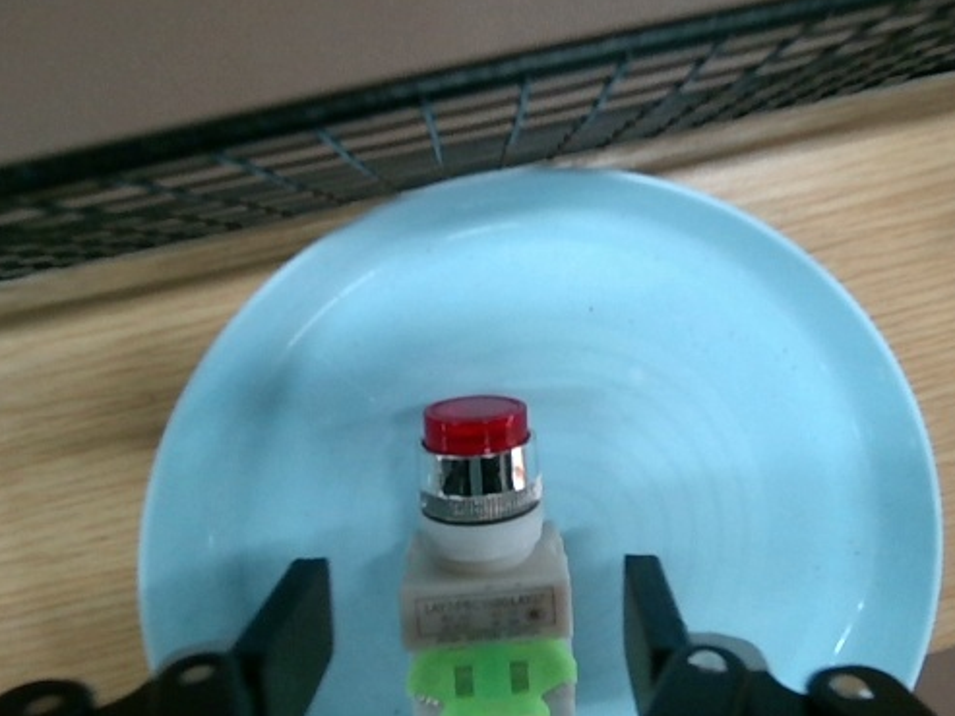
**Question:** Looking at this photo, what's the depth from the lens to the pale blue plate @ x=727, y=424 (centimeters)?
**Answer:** Looks like 19.2 cm.

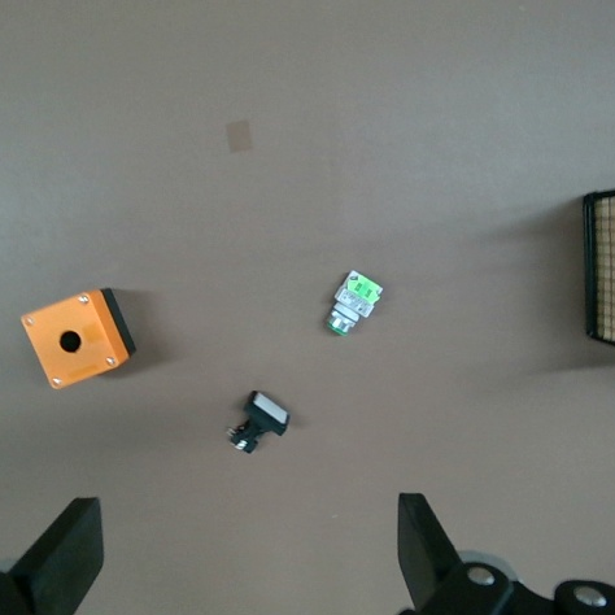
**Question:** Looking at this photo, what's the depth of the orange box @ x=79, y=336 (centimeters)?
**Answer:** Looks like 48.6 cm.

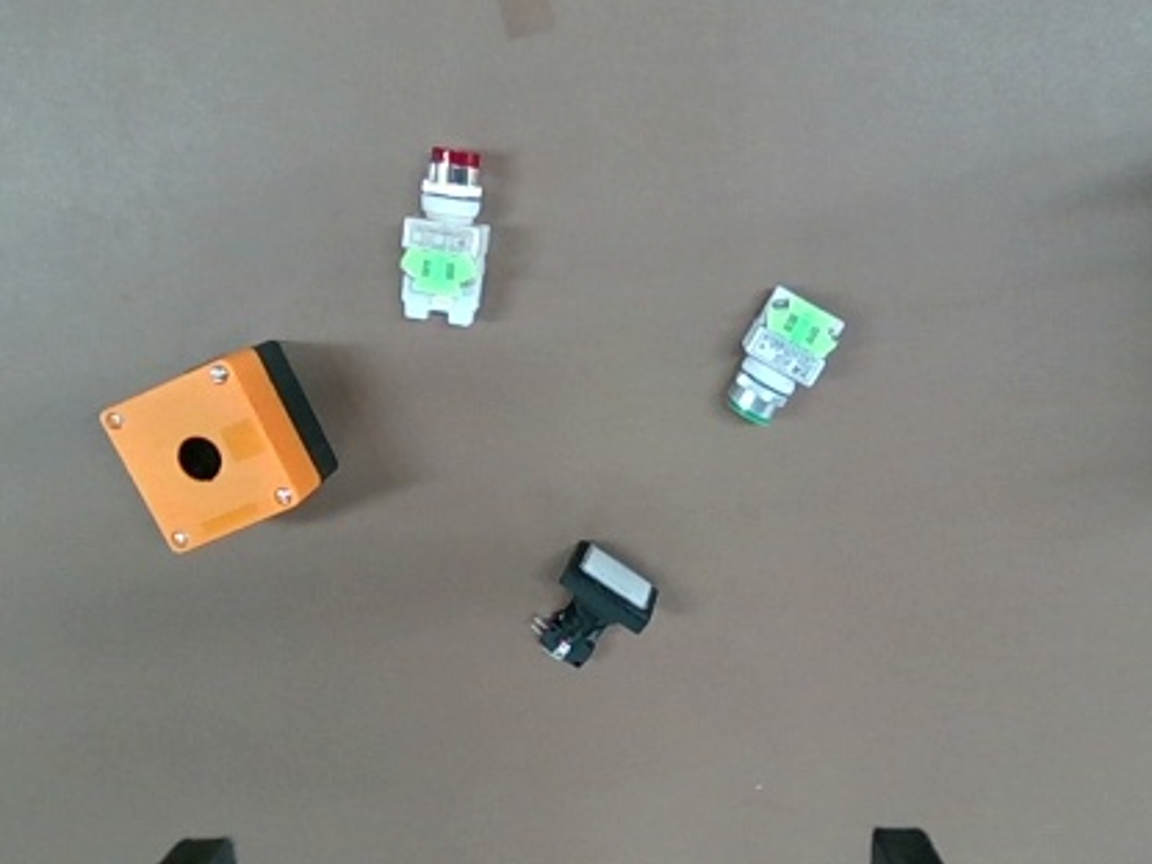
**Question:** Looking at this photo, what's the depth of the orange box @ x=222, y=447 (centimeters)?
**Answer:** Looks like 50.3 cm.

